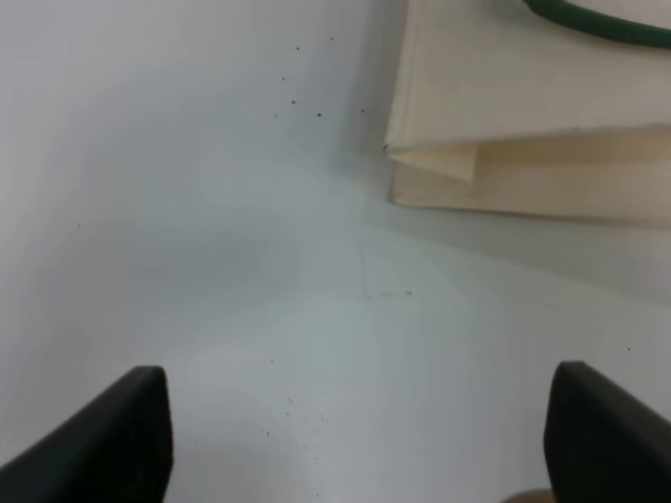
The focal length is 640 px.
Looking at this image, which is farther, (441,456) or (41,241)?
(41,241)

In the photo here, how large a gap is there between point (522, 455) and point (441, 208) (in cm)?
17.1

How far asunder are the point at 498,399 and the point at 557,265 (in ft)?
0.339

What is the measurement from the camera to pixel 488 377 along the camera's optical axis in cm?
37.9

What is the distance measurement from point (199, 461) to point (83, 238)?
177 millimetres

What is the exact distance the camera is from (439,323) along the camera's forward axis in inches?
15.69

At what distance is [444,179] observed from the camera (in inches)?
17.56

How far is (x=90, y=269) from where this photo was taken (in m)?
0.423

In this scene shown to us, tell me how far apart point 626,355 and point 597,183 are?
0.408ft

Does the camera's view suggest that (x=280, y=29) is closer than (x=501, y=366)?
No

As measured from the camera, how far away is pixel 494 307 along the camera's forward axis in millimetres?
404

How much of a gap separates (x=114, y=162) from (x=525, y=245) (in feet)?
0.981

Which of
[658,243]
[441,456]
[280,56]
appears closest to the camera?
[441,456]

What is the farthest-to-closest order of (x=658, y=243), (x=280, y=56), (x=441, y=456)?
1. (x=280, y=56)
2. (x=658, y=243)
3. (x=441, y=456)

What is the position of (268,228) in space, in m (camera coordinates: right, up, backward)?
(-0.045, 0.013, -0.438)

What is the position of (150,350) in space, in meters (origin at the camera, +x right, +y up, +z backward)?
(-0.112, -0.063, -0.391)

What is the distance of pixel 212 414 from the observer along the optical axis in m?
0.370

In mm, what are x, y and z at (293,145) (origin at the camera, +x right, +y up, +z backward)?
(-31, 77, -479)

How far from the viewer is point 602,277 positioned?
0.415 m

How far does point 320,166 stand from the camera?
46.8cm

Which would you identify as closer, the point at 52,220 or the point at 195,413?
the point at 195,413

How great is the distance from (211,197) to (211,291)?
77 millimetres

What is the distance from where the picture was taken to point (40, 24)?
558mm
